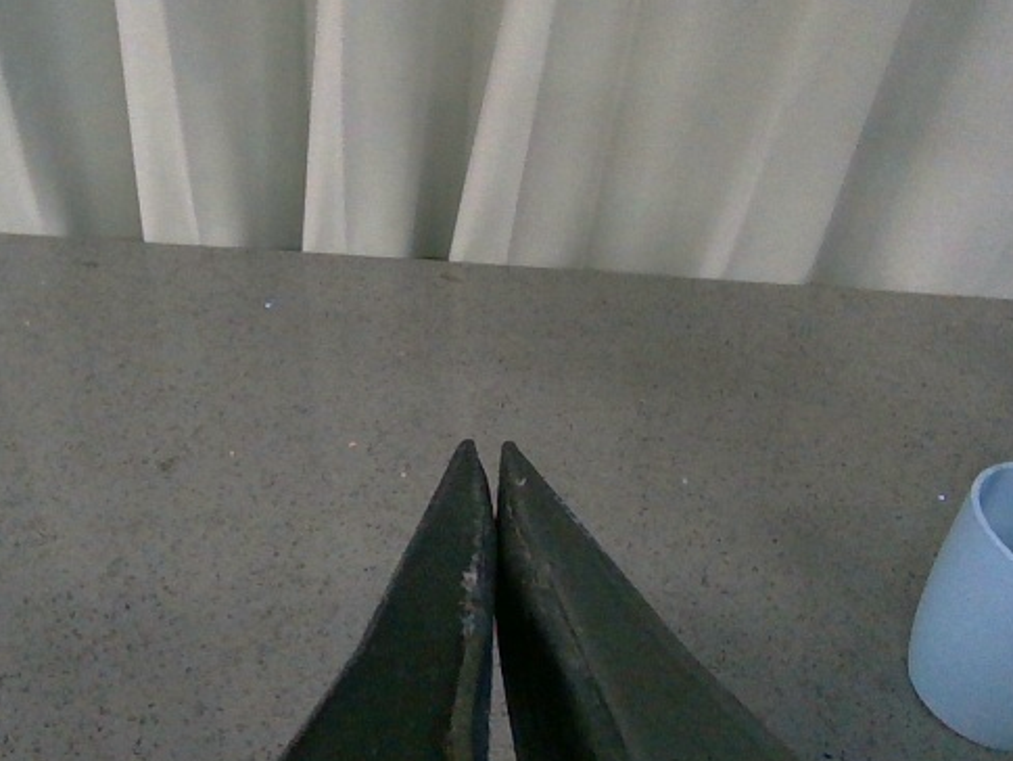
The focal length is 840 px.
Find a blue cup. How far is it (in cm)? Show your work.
Position in the image: (991, 619)
Edges: (987, 469), (987, 747)
Size in pixels = 747 - 469 = 278 px
Actual size ≈ 11.4 cm
Distance = focal length · actual size / size in pixels = 840 · 11.4 / 278 = 34.4 cm
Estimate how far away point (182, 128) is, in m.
0.588
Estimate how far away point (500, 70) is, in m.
0.562
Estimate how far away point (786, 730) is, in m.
0.346
